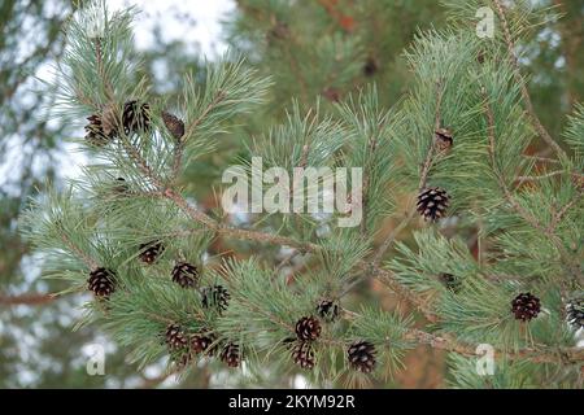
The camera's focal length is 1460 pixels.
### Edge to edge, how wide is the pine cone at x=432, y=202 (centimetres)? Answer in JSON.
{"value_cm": 4.0}

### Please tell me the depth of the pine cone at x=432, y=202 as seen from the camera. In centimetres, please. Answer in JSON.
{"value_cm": 173.9}

